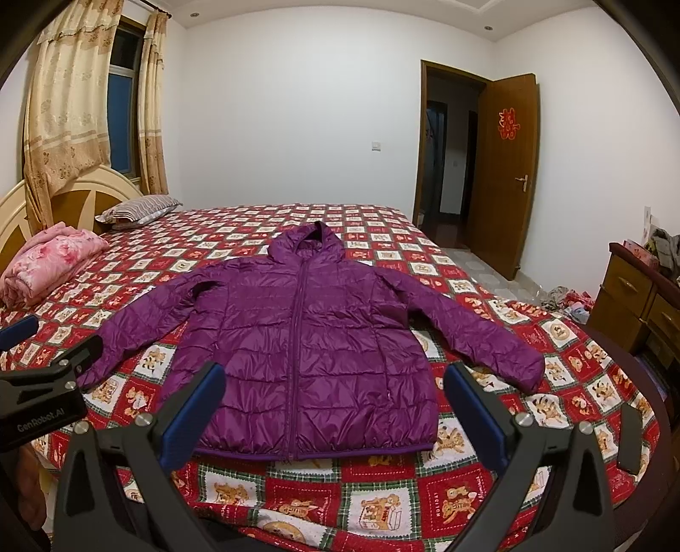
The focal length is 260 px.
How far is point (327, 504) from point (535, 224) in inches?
98.19

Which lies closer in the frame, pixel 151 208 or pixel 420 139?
pixel 151 208

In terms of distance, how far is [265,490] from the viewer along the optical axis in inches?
9.65

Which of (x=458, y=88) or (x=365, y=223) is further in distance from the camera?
(x=458, y=88)

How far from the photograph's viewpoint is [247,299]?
55.5 cm

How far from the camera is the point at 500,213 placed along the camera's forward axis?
2.163m

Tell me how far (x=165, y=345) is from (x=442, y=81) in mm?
4810

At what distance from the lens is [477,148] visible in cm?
232.5

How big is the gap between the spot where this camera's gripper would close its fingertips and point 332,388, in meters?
0.243

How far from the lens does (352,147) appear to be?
87.14 inches

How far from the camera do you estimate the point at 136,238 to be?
1.076m

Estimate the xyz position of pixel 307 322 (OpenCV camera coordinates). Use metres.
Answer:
(-0.046, 0.060, 0.480)

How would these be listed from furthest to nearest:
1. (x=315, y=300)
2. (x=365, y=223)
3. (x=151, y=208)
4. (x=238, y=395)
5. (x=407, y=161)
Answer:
(x=407, y=161) → (x=151, y=208) → (x=365, y=223) → (x=315, y=300) → (x=238, y=395)

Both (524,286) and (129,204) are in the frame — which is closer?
(129,204)

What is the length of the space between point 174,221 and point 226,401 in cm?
142.9

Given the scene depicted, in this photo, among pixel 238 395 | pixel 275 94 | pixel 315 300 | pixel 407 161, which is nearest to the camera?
pixel 238 395

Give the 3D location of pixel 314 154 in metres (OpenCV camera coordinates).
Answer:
(-0.162, -1.287, 2.225)

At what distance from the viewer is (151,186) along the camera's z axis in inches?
66.18

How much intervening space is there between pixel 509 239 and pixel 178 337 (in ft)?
8.720

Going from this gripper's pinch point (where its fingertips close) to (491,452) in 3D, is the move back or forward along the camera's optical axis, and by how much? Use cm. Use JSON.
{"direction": "back", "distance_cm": 6.4}

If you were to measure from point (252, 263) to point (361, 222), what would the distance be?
647mm

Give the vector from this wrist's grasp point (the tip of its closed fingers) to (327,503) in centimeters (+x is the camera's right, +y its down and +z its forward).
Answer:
(-0.6, 21.6, 10.2)

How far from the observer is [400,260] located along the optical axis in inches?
31.58

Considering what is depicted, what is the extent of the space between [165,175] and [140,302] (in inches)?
76.55

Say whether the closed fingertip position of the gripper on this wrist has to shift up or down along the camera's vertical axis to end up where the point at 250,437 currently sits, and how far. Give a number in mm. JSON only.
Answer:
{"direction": "down", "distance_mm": 151}

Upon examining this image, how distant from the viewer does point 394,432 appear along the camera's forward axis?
29.4 centimetres

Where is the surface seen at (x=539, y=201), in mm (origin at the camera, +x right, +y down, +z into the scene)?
(1802, -772, 1627)
